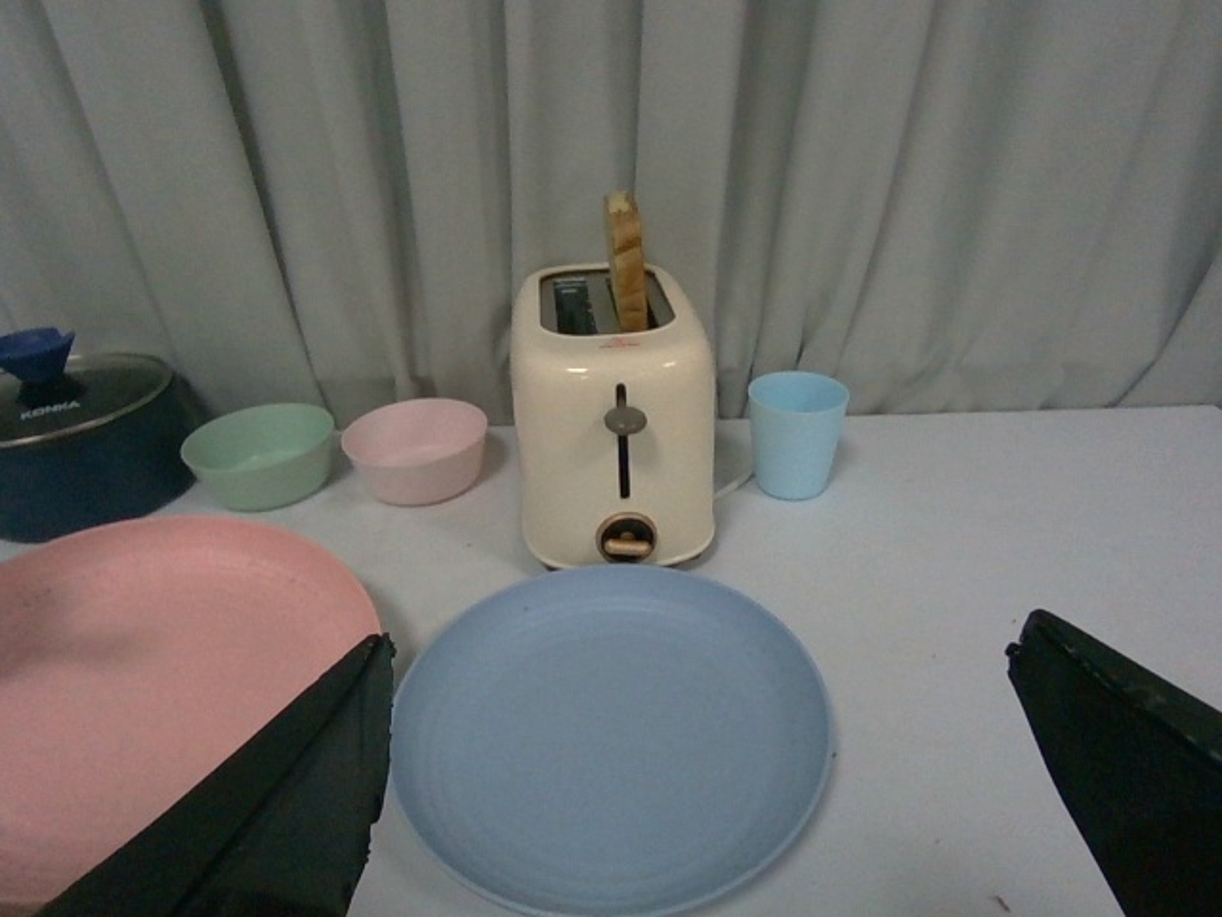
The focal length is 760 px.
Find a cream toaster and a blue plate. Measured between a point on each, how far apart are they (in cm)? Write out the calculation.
Cream toaster: at (613, 405), depth ~ 45.7 cm
Blue plate: at (613, 734), depth ~ 40.5 cm
Gap across the image ~ 17.9 cm
Depth gap = 45.7 - 40.5 = 5.2 cm
Distance = sqrt(gap across the image**2 + depth gap**2) = sqrt(17.9**2 + 5.2**2) = 18.6 cm
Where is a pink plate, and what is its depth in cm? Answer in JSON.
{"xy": [163, 635], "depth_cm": 47.7}
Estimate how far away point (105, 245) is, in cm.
60.7
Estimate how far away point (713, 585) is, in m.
0.474
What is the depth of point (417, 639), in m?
0.482
